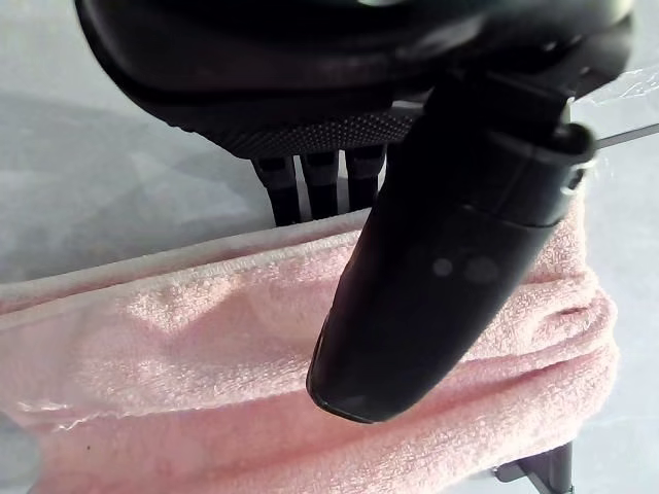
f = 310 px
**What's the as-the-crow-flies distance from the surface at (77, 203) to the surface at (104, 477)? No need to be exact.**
152 millimeters

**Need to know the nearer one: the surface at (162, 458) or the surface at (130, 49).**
The surface at (130, 49)

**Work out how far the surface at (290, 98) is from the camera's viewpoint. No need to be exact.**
53 millimeters

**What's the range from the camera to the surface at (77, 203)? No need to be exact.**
189 millimeters

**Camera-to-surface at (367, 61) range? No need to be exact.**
44 millimeters

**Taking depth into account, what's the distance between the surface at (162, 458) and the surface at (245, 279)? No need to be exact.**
96 millimeters

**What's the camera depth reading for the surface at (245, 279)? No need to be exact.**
135 millimeters

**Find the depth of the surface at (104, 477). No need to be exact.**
148 millimeters

